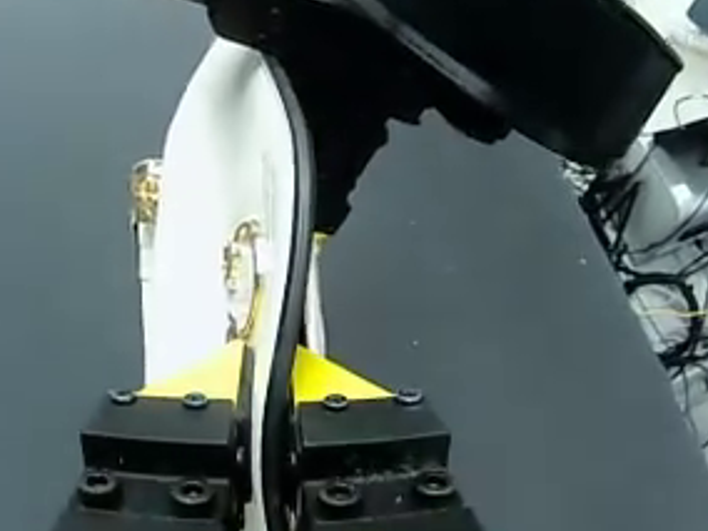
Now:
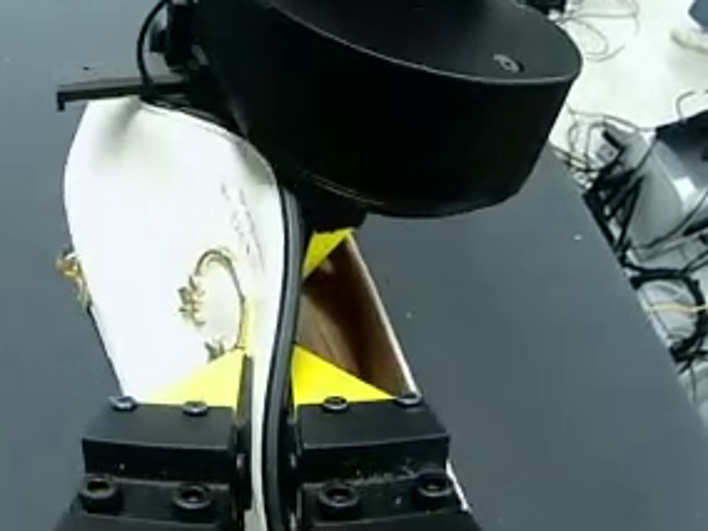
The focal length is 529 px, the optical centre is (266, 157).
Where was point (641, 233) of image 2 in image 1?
[637, 237]
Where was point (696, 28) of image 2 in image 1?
[694, 30]
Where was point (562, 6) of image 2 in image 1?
hidden
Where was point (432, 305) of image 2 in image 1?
[439, 332]
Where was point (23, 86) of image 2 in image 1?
[20, 94]
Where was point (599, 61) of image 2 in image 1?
hidden
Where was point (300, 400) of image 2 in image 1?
on the gripper
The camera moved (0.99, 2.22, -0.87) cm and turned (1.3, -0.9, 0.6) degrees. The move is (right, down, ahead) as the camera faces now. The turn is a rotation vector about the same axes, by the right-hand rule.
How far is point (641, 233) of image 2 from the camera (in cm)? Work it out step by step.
In image 1: (637, 237)
Lens distortion: too large to triangulate
Estimated depth ~ 93.7 cm
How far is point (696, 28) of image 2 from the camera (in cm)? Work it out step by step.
In image 1: (694, 30)
Lens distortion: too large to triangulate
Estimated depth ~ 163.6 cm
